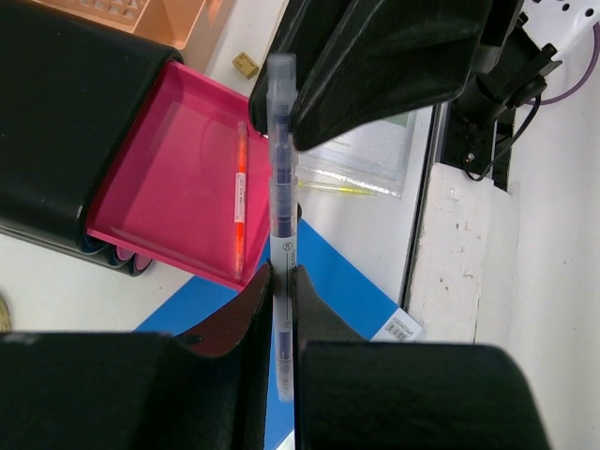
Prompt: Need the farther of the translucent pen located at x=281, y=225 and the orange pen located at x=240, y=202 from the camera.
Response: the orange pen

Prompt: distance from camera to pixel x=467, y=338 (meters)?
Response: about 0.446 meters

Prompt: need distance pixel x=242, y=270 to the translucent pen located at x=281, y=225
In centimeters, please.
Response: about 21.6 centimeters

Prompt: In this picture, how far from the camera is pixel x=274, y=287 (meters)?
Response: about 0.115 meters

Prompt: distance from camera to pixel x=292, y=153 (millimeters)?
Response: about 116 millimeters

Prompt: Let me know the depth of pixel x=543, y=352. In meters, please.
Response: about 0.471 meters

